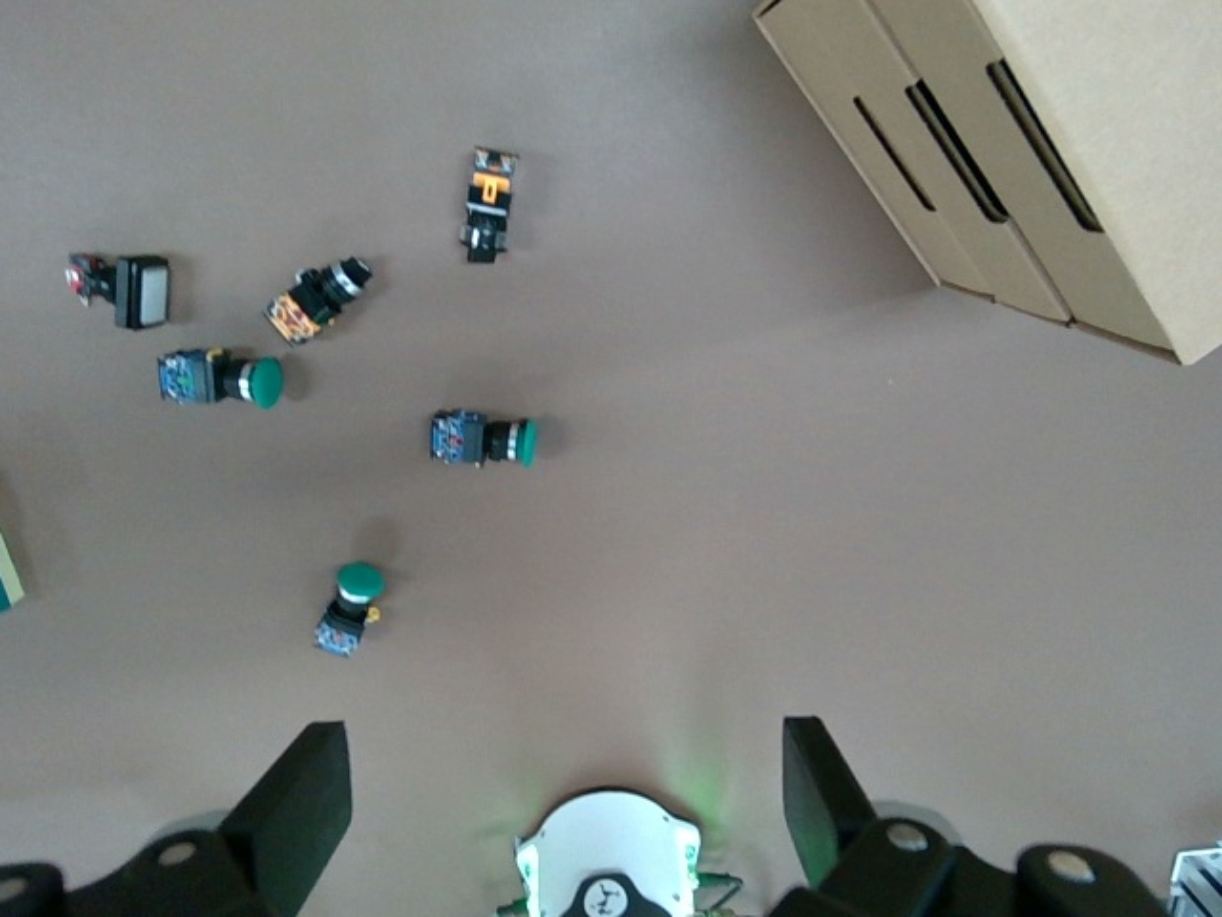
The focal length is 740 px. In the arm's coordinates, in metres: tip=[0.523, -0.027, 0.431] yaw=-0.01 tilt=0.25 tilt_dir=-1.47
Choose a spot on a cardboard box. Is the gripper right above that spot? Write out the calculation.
Cardboard box: at (1032, 153)
Spot straight below the gripper: (579, 340)
Gap right in the picture: about 0.201 m
Gap up in the picture: about 0.126 m
Picture right, in the arm's axes = (cos(yaw), sin(yaw)) = (cos(-0.01), sin(-0.01)) = (1.000, -0.010)
Picture up, in the arm's axes = (-sin(yaw), cos(yaw)) = (0.010, 1.000)
Move = gap right * picture right + gap up * picture up = 0.201 * (1.000, -0.010) + 0.126 * (0.010, 1.000) = (0.202, 0.124) m
Target = tip + move = (0.523, -0.027) + (0.202, 0.124) = (0.725, 0.097) m
Distance to move = sqrt(0.202^2 + 0.124^2) = 0.237 m
Lined up (within 0.02 m)? 0.237 >= 0.02, so no
